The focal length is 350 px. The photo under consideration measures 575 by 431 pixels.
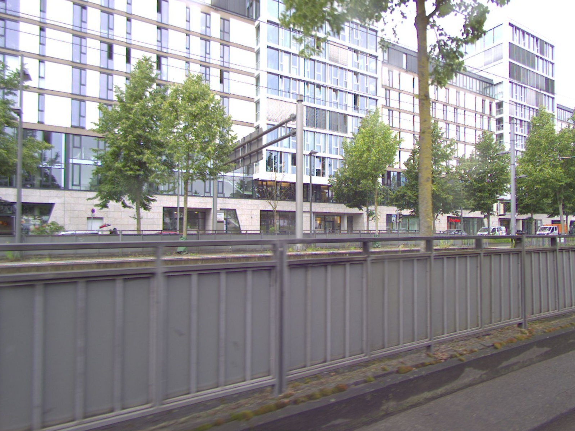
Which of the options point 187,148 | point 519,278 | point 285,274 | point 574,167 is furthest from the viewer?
point 574,167

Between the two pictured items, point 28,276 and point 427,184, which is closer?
point 427,184

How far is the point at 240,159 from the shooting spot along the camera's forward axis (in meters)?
22.1

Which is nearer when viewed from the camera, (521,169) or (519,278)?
(519,278)

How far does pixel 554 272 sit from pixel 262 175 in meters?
37.1

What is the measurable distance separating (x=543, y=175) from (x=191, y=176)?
26540 millimetres

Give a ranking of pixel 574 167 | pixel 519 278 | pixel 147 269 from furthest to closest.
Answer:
pixel 574 167, pixel 147 269, pixel 519 278

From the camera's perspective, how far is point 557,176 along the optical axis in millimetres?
26887

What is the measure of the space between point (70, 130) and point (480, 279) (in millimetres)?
38145

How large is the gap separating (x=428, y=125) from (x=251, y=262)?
925cm

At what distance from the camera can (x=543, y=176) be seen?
2663 cm

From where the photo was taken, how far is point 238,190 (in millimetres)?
42425

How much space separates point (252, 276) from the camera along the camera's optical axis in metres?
8.89

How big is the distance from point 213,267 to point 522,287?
348 inches

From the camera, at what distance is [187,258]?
442 inches

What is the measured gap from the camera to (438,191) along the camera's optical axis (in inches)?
1399

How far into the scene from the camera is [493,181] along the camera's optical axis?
137 feet

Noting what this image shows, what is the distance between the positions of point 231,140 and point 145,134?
33.3ft

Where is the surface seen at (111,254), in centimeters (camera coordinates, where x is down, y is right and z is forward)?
(131, -624, 1265)

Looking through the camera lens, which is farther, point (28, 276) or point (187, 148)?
point (187, 148)

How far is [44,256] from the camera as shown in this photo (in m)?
11.4

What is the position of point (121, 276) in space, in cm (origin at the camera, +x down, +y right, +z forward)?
(149, -422, 906)

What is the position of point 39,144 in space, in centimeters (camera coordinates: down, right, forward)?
(-388, -1410, 2039)
